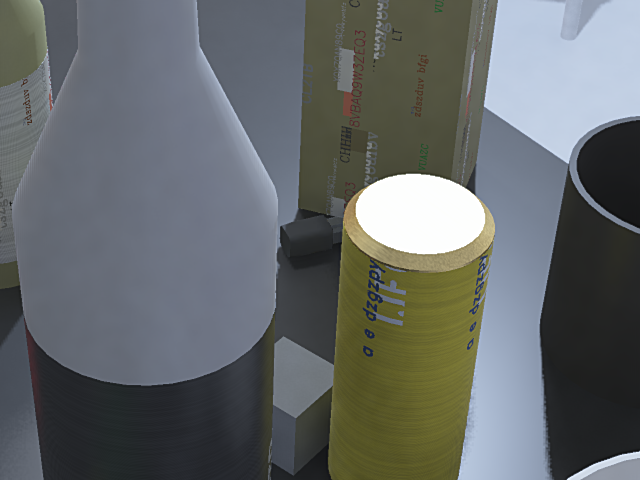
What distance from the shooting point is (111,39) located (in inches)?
14.20

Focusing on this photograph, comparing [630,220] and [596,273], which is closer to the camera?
[596,273]

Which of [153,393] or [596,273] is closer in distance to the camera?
[153,393]

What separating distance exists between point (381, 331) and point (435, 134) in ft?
0.60

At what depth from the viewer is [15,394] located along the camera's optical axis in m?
0.61

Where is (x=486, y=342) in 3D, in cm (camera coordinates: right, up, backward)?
(7.5, -4.6, -64.5)

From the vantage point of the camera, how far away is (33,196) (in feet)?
1.28

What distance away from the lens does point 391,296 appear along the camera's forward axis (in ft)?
1.61

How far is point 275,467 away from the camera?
0.58 m

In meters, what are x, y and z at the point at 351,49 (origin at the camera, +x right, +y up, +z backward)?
(0.014, 0.086, -0.650)

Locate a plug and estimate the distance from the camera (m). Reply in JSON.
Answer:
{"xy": [311, 235], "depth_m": 0.680}

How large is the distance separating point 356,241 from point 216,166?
116 millimetres

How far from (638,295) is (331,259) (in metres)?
0.16

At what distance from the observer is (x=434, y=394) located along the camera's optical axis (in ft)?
1.70

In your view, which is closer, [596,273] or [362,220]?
[362,220]

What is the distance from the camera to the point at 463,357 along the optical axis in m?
0.52

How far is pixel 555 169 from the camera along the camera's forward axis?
75.1cm

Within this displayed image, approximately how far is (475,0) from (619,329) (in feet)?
0.51
